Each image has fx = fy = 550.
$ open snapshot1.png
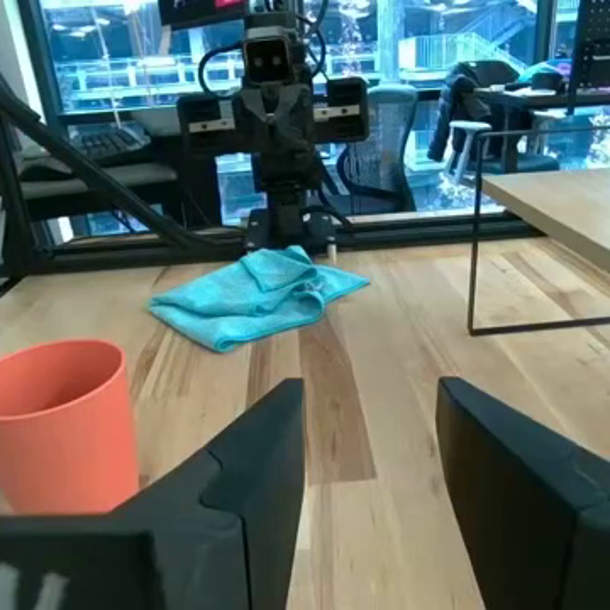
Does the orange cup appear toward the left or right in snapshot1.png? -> Left
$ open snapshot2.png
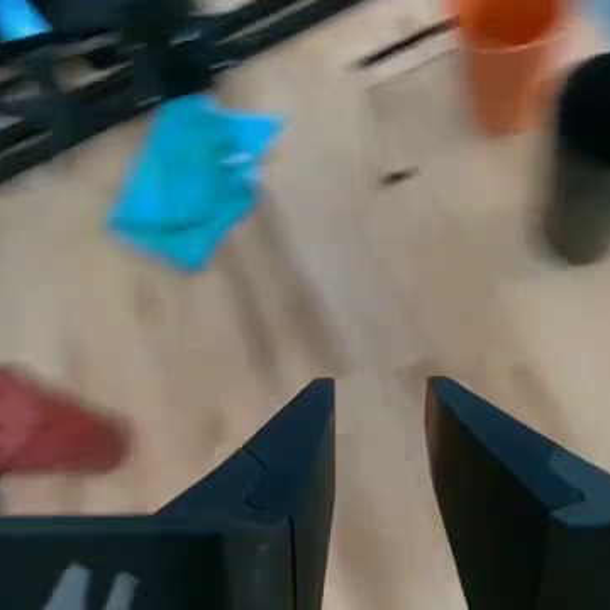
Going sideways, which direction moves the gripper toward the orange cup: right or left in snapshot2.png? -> Right
